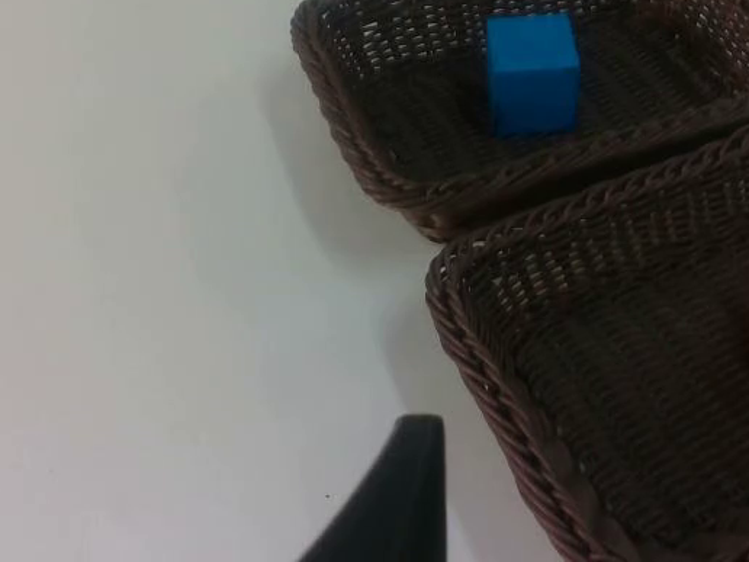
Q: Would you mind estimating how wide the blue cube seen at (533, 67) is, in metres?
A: Somewhere near 0.051 metres.
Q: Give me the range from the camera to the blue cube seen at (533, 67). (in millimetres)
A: 503 millimetres or so.
